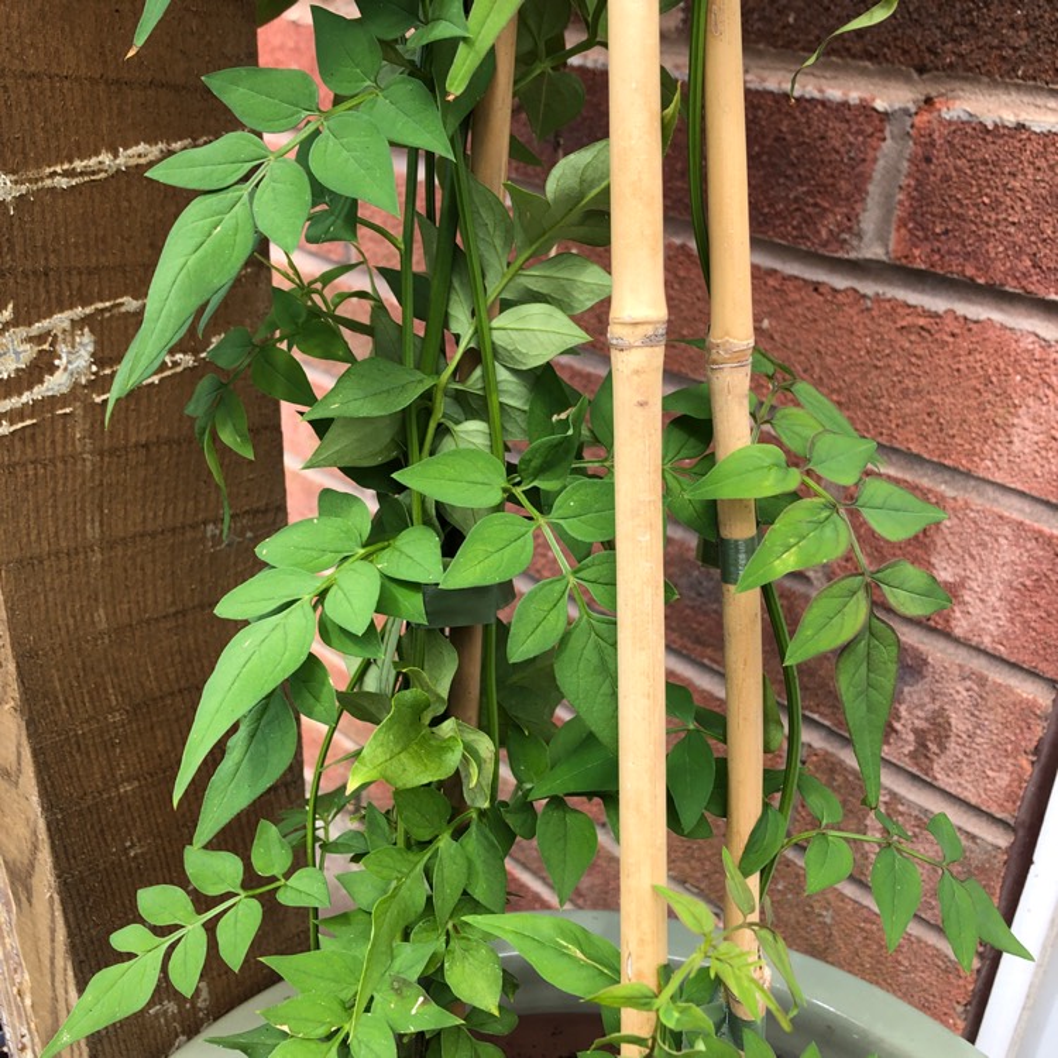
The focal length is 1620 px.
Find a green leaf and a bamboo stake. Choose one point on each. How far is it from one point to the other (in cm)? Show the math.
Green leaf: pixel (186, 280), depth: about 44.8 cm
Bamboo stake: pixel (494, 179), depth: about 53.8 cm
Offset across the image: about 9.6 cm
Depth offset = 53.8 - 44.8 = 9.0 cm
Total distance = sqrt(offset across the image^2 + depth offset^2) = sqrt(9.6^2 + 9.0^2) = 13.2 cm
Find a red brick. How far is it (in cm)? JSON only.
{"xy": [780, 161], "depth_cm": 70.7}
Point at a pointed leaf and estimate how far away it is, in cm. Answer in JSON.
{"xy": [246, 680], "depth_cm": 47.0}
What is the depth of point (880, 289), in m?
0.69
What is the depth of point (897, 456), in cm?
71.2
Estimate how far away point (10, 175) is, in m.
0.57
